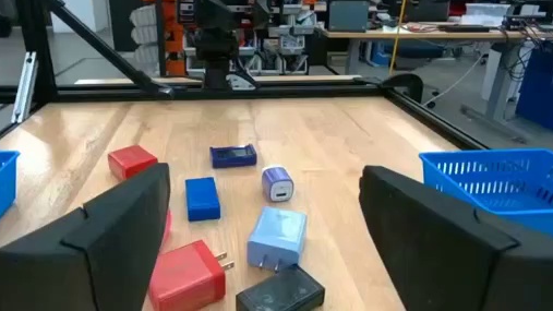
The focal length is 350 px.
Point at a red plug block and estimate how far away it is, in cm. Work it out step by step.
Position in the image: (131, 159)
Edge pixels: (110, 169), (146, 151)
Span in pixels = √((146 - 110)² + (169 - 151)²) = 40 px
Real span ≈ 5.0 cm
Depth = focal length · real span / span in pixels = 350 · 5.0 / 40 = 43.8 cm
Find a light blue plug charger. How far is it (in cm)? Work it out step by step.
Position in the image: (276, 239)
Edge pixels: (271, 269), (282, 210)
Span in pixels = √((282 - 271)² + (269 - 210)²) = 60 px
Real span ≈ 5.6 cm
Depth = focal length · real span / span in pixels = 350 · 5.6 / 60 = 32.7 cm
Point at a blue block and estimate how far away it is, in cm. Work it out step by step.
Position in the image: (201, 190)
Edge pixels: (187, 200), (217, 197)
Span in pixels = √((217 - 187)² + (200 - 197)²) = 30 px
Real span ≈ 3.3 cm
Depth = focal length · real span / span in pixels = 350 · 3.3 / 30 = 38.5 cm
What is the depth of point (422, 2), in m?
2.884
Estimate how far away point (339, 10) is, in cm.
217.9
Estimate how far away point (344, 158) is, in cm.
50.2
